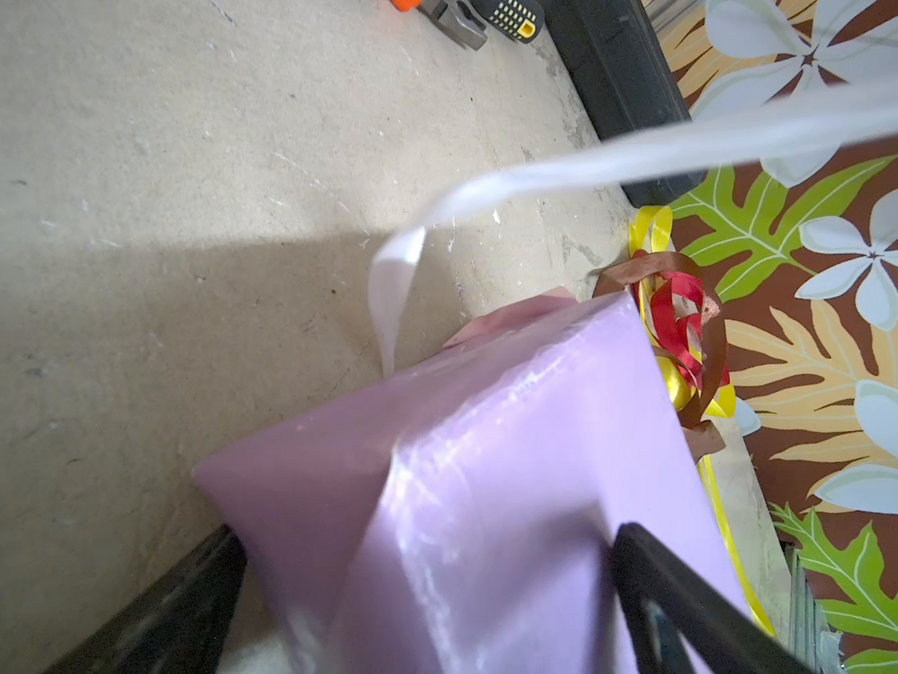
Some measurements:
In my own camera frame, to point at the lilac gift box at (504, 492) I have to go up.
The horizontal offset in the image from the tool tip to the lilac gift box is 0.014 m to the right.
